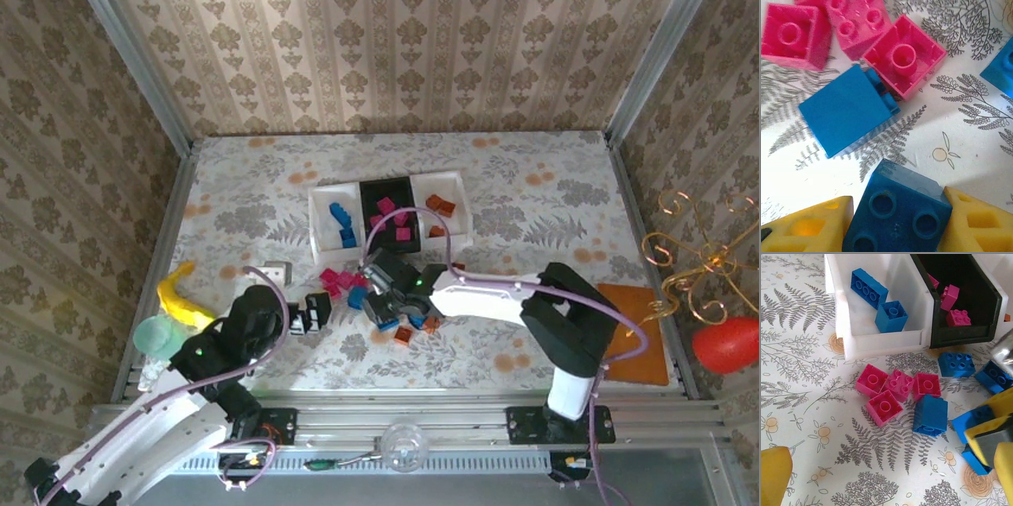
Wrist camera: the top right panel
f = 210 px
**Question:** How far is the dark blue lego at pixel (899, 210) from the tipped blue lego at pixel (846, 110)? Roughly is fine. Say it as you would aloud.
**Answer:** Five centimetres

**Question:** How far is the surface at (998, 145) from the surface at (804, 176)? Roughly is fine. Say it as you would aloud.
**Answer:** Twelve centimetres

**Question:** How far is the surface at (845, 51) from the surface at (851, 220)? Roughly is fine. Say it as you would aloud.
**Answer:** Nine centimetres

